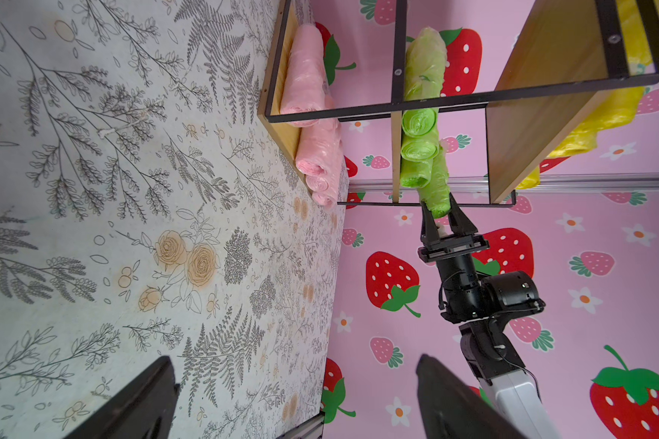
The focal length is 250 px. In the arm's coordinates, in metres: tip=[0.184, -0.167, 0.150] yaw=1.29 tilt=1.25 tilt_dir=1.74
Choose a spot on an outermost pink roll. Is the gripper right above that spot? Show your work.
Outermost pink roll: pixel (303, 94)
Spot straight below the gripper: (69, 313)
Gap right in the picture ≈ 0.241 m
Gap up in the picture ≈ 0.201 m
Picture right, in the arm's axes = (cos(yaw), sin(yaw)) = (cos(1.29), sin(1.29)) = (0.277, 0.961)
Picture up, in the arm's axes = (-sin(yaw), cos(yaw)) = (-0.961, 0.277)
Move = gap right × picture right + gap up × picture up = 0.241 × (0.277, 0.961) + 0.201 × (-0.961, 0.277) = (-0.126, 0.287) m
Goal = tip + move = (0.184, -0.167) + (-0.126, 0.287) = (0.058, 0.120) m
Distance to move = √((-0.126)² + 0.287²) = 0.313 m
Lined up (within 0.02 m)? 0.313 ≥ 0.02, so no
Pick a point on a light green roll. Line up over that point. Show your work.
Light green roll: pixel (416, 171)
Spot straight below the gripper: (69, 313)
Gap right in the picture ≈ 0.375 m
Gap up in the picture ≈ 0.113 m
Picture right, in the arm's axes = (cos(yaw), sin(yaw)) = (cos(1.29), sin(1.29)) = (0.277, 0.961)
Picture up, in the arm's axes = (-sin(yaw), cos(yaw)) = (-0.961, 0.277)
Move = gap right × picture right + gap up × picture up = 0.375 × (0.277, 0.961) + 0.113 × (-0.961, 0.277) = (-0.005, 0.392) m
Goal = tip + move = (0.184, -0.167) + (-0.005, 0.392) = (0.179, 0.225) m
Distance to move = √((-0.005)² + 0.392²) = 0.392 m
Lined up already (within 0.02 m)? 0.392 ≥ 0.02, so no
